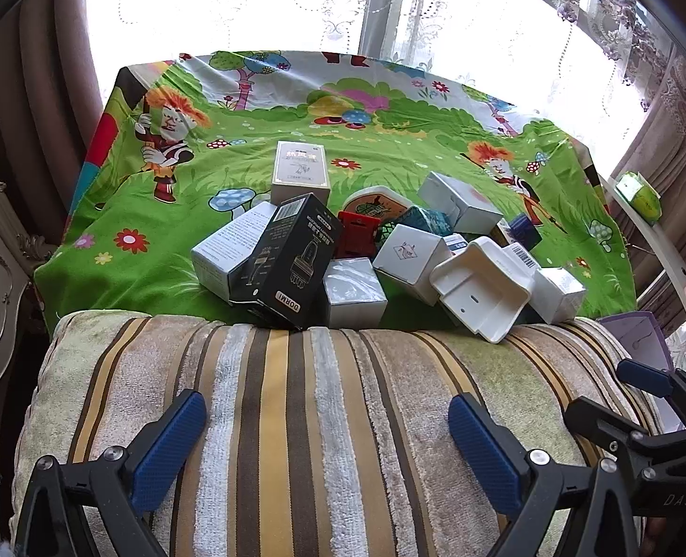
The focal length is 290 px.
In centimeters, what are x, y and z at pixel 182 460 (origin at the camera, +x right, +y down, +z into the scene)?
(-5.3, 5.9, 7.2)

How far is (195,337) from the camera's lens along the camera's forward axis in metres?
0.131

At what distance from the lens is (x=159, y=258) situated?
8.28 inches

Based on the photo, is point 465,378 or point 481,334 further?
point 481,334

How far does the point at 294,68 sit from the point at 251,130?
8.47 inches

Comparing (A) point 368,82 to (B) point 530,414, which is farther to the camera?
(A) point 368,82

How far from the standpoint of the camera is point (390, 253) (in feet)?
0.676

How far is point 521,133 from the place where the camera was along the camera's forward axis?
1.744ft

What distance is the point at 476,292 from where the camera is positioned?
19.8 cm

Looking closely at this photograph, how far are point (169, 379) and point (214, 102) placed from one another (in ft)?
1.676

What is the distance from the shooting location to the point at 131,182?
255mm

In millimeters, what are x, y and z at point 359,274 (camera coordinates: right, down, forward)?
(12, -3, 206)

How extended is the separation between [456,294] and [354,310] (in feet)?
0.234

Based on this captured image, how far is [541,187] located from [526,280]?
419mm

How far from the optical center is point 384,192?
0.233 metres

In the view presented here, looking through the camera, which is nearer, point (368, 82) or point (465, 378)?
point (465, 378)

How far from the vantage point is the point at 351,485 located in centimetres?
7.5
